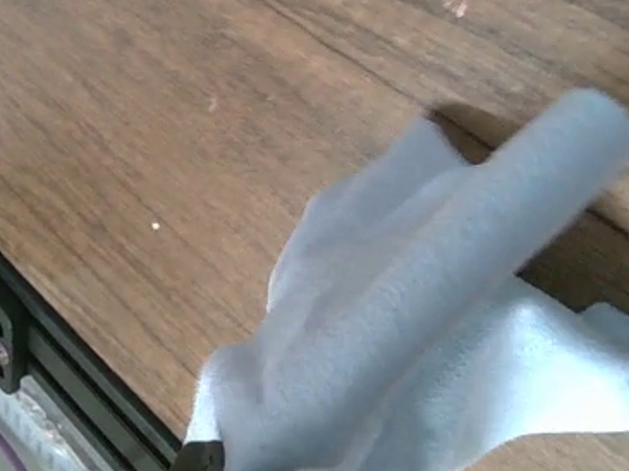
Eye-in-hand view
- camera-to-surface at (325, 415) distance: 9.1 cm
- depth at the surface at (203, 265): 21.7 cm
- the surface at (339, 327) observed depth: 9.7 cm
